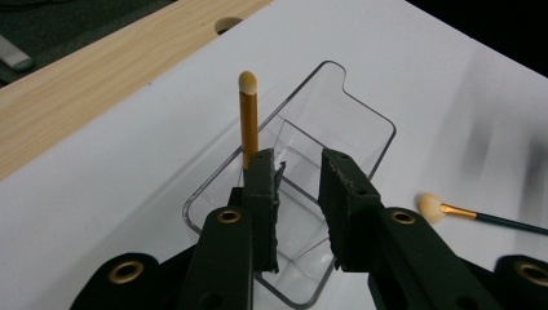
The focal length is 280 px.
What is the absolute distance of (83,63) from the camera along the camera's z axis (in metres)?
0.28

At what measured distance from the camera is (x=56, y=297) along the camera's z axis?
0.549 feet

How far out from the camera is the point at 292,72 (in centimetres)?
30.7

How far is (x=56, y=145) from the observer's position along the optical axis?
0.705 ft

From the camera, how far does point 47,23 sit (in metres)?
1.13

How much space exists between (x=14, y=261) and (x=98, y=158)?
0.265 ft

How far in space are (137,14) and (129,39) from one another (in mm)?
1163

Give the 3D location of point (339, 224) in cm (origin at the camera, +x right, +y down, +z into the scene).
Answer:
(1.9, 2.1, 8.4)

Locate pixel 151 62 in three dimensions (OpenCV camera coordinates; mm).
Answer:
(-132, -100, 302)

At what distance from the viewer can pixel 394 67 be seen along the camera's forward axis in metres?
0.35

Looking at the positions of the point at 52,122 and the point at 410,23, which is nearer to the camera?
the point at 52,122

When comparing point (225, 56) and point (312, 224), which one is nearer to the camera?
point (312, 224)

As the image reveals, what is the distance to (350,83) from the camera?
318 mm

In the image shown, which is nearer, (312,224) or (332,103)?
(332,103)

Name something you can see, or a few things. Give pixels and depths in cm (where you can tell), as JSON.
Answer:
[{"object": "makeup brush", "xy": [250, 116], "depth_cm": 11.5}, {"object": "clear plastic organiser", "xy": [362, 106]}]

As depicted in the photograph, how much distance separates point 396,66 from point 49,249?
1.259 feet

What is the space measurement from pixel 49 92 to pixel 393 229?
31.5 centimetres

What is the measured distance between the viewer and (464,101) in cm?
34.4
